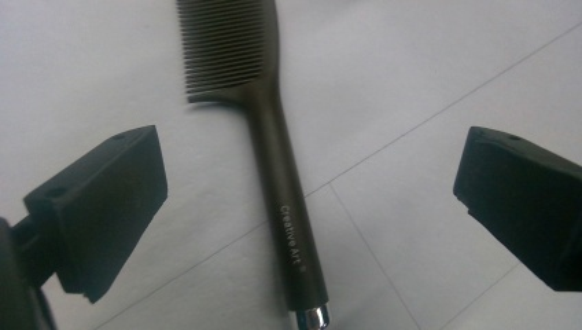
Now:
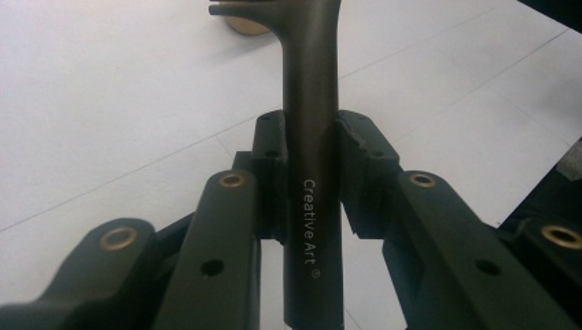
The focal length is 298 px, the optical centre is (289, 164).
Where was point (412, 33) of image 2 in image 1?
out of view
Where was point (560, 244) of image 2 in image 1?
on the gripper
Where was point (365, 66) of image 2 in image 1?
[567, 27]
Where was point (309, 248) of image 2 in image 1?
moved
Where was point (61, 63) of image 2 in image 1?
[39, 14]
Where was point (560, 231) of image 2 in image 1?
on the gripper
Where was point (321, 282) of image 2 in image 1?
moved
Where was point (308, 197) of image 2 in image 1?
moved
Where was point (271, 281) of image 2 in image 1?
out of view
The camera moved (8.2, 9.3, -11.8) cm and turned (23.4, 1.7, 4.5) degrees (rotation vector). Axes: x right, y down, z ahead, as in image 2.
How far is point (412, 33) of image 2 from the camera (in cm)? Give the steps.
In image 1: out of view, so can't triangulate
Estimated depth ~ 38.7 cm
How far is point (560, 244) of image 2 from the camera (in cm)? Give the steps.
In image 1: it moves with the camera, so can't triangulate
Estimated depth ~ 6.0 cm
